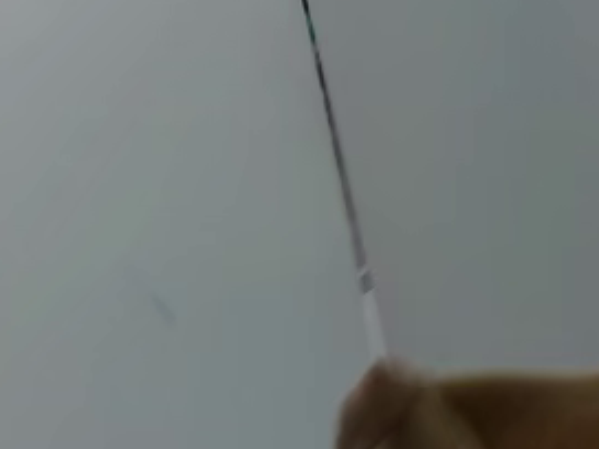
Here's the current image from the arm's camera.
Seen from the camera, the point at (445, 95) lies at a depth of 36.7 inches.
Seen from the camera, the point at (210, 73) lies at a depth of 40.7 inches.
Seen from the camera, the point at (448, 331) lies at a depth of 37.2 inches.
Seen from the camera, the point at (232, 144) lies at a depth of 40.3 inches.
